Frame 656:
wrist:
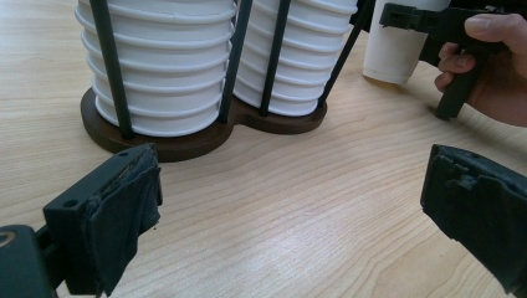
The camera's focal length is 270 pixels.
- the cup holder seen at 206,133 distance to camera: 18.5 cm
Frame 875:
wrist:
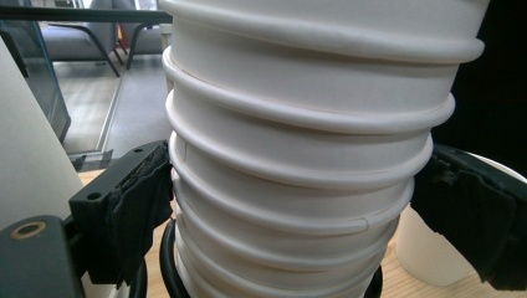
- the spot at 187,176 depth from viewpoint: 6.6 cm
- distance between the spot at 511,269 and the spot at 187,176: 8.4 cm
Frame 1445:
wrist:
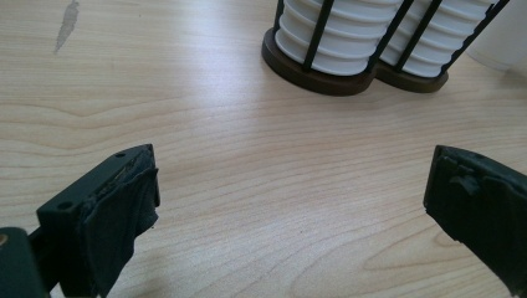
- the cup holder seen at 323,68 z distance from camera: 21.3 cm
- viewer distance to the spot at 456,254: 14.2 cm
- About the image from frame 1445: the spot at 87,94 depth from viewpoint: 16.4 cm
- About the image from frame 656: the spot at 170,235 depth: 13.6 cm
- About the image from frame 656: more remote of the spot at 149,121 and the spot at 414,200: the spot at 414,200
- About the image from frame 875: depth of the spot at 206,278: 7.9 cm
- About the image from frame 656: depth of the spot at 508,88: 27.8 cm
